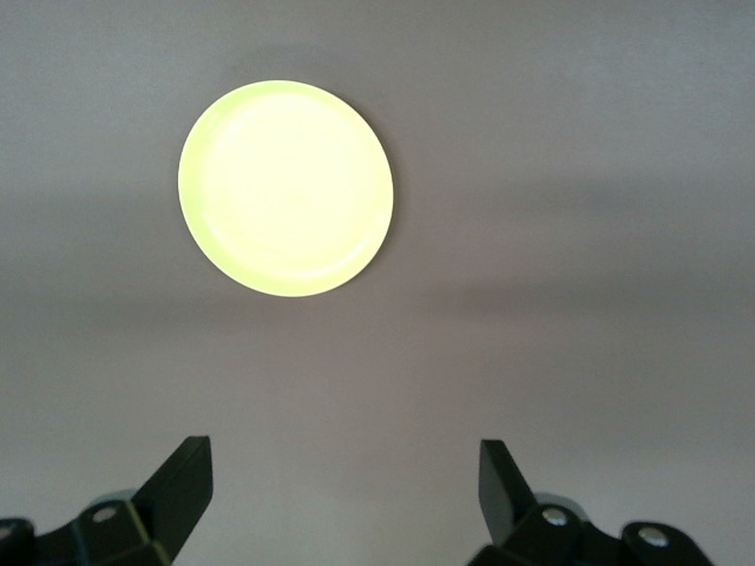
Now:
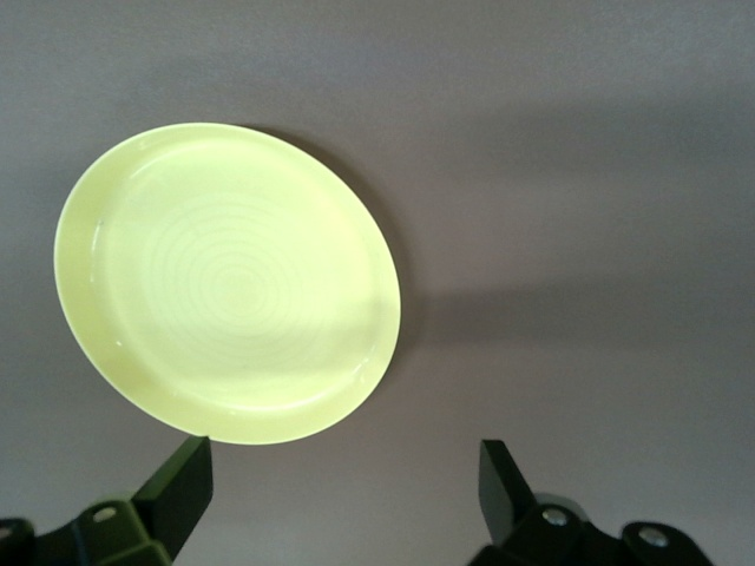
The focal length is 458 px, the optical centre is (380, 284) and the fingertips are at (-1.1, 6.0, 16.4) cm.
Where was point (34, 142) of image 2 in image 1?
[175, 87]
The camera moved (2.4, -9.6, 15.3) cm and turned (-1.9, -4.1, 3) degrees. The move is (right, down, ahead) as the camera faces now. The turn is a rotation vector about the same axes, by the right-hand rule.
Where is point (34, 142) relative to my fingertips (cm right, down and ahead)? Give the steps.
In image 1: (175, 87)
Lens distortion: small
Corrected for the turn = (175, 87) rotated by (1.9, 4.1, -3) degrees = (200, 85)
Shift in x = 200 − 34 = 166 px
Pixels from centre = 200 − 380 = -180 px
Depth = (focal length × move right − pixels from centre × move ahead) ÷ shift = (458 × 2.4 − (-180) × 15.3) ÷ 166 = (1099.2 − (-2754)) ÷ 166 = 3853.2 ÷ 166 = 23.2 cm
Right of the camera ≈ -17.7 cm
Down from the camera ≈ -7.3 cm
From the fingertips = (right, down, depth) − fingertips = (-17.7, -7.3, 23.2) − (-1.1, 6.0, 16.4) = (-16.6, -13.3, 6.8) cm
Is that point where the fingertips would close? no
